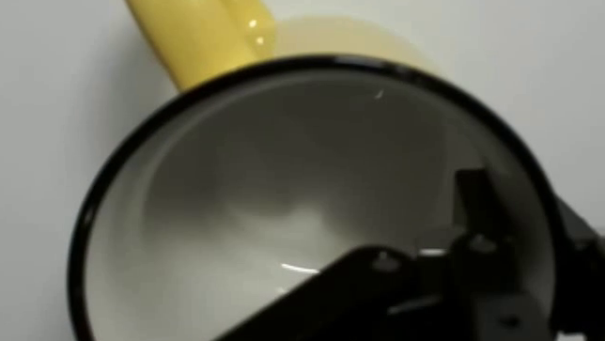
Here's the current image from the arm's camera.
Prompt: How far is point [343, 68] to point [49, 46]? Measure in millimetres.
Response: 113 mm

Prompt: Can you tell how far point [462, 187] is from the camera? Measure in millimetres.
Response: 155 mm

Prompt: Depth reading at point [49, 46]? Measure in millimetres.
Response: 202 mm

Prompt: What depth would a depth sensor at the camera report for point [273, 235]? Measure in millimetres.
Response: 204 mm

